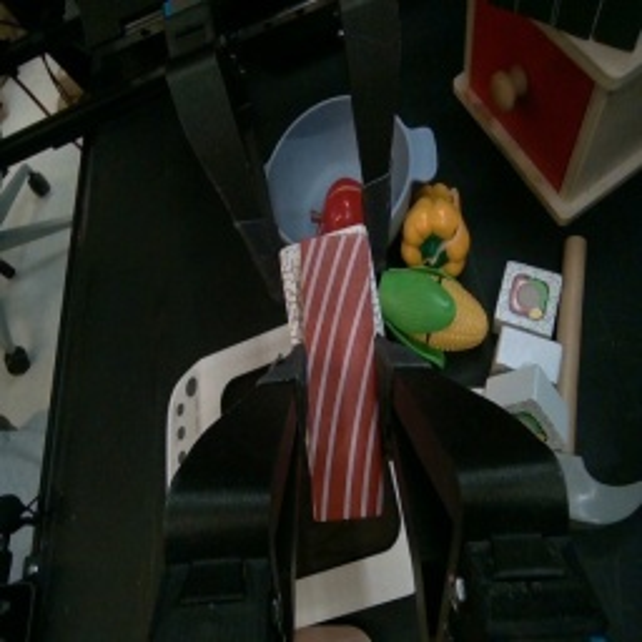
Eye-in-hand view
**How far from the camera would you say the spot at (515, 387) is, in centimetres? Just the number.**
23.9

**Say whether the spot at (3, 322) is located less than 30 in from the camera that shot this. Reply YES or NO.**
NO

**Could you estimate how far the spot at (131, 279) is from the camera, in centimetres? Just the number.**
39.9

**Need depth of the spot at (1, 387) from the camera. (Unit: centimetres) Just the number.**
136.8

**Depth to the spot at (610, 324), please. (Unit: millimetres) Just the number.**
276

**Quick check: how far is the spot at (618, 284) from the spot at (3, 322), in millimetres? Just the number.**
1798

